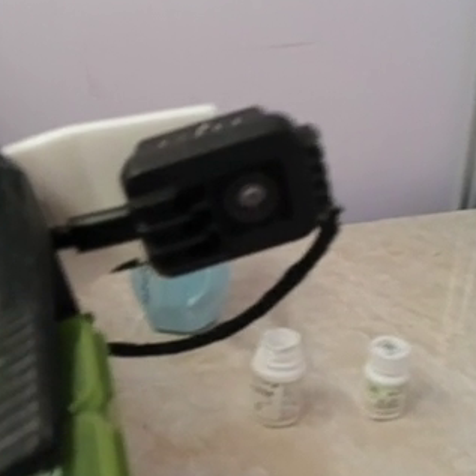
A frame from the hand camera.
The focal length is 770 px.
Question: In a mirror-image copy of the picture, is the small white bottle located at (386,365) farther left than the white bottle cap located at (280,358)?
Answer: Yes.

Question: Quick one: tapping the small white bottle located at (386,365) to move it nearer the white bottle cap located at (280,358). right or left side, as seen in the image?
Answer: Right.

